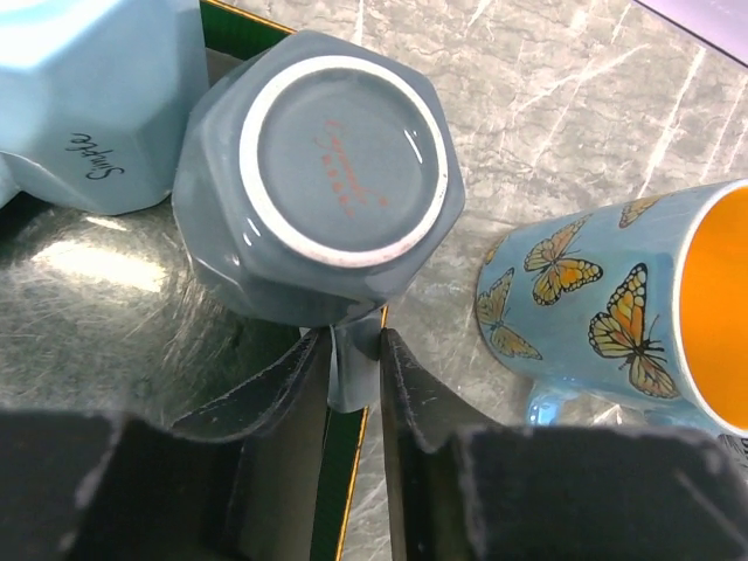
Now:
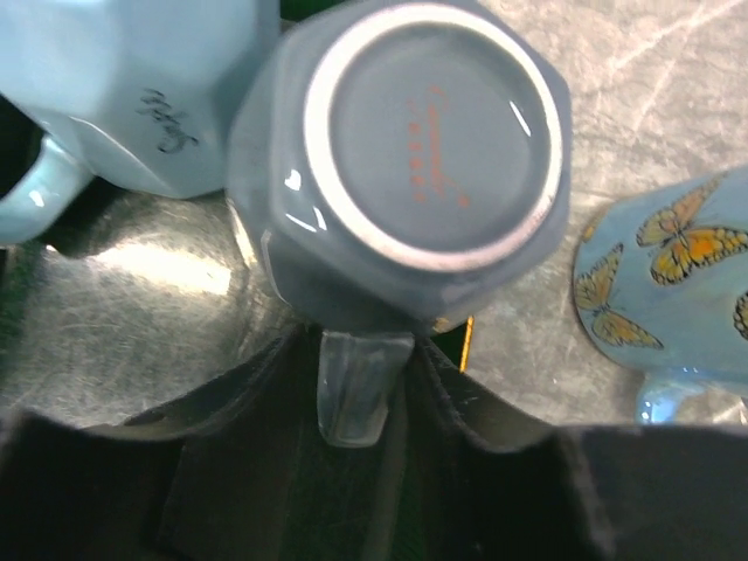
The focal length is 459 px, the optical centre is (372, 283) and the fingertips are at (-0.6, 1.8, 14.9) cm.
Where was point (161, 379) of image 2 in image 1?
[84, 387]
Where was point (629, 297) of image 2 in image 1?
[517, 314]
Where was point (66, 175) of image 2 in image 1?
out of view
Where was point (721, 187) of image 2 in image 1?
[586, 225]
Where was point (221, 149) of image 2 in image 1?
[148, 175]
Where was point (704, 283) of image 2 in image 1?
[569, 305]
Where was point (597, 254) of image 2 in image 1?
[496, 275]
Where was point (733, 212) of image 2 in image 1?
[591, 247]
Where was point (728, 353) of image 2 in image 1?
[593, 365]
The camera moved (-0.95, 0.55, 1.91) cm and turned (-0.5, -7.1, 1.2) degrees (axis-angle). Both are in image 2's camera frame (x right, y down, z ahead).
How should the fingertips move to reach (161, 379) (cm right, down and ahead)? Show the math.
In image 1: (84, 387)
Lens distortion: small
Without the rotation = (84, 387) rotated by (0.5, 7.1, -1.2) degrees = (160, 381)
Shift in y = 381 - 379 = 2 px, too small to triangulate
Depth by eye ≈ 17.4 cm
Right of the camera = (x - centre x) · depth / focal length = (161 - 372) · 17.4 / 459 = -8.0 cm
Down from the camera = (y - centre y) · depth / focal length = (379 - 283) · 17.4 / 459 = 3.6 cm
From the fingertips = (right, down, depth) - fingertips = (-8.0, 3.6, 17.4) - (-0.6, 1.8, 14.9) = (-7.4, 1.8, 2.5) cm
Between the fingers? no
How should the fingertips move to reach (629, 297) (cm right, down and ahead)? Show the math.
In image 1: (517, 314)
Lens distortion: small
Without the rotation = (517, 314) rotated by (0.5, 7.1, -1.2) degrees = (583, 308)
Shift in x = 583 - 629 = -46 px
Pixels from centre = 583 - 372 = 211 px
Depth = (focal length · move right - pixels from centre · move ahead) / shift = (459 · (-0.95) - 211 · 1.91) / (-46) = (-436.05 - 403.01) / (-46) = -839.06 / (-46) = 18.2 cm
Right of the camera = (x - centre x) · depth / focal length = (629 - 372) · 18.2 / 459 = 10.2 cm
Down from the camera = (y - centre y) · depth / focal length = (297 - 283) · 18.2 / 459 = 0.6 cm
From the fingertips = (right, down, depth) - fingertips = (10.2, 0.6, 18.2) - (-0.6, 1.8, 14.9) = (10.8, -1.2, 3.3) cm
Between the fingers? no
